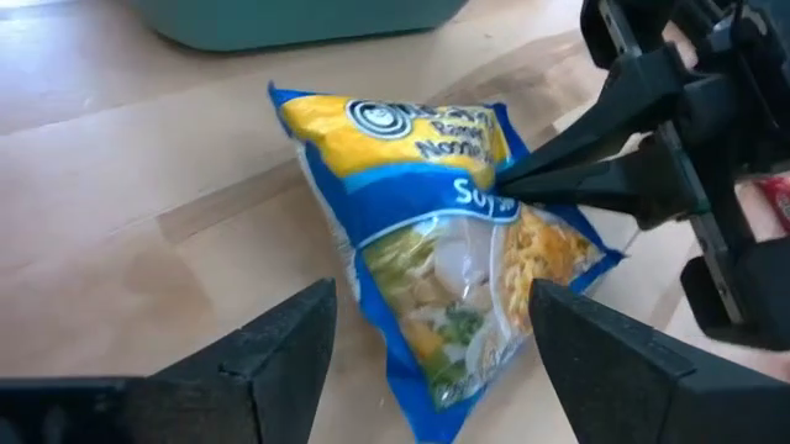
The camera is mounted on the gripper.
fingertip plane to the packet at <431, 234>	2.7 cm
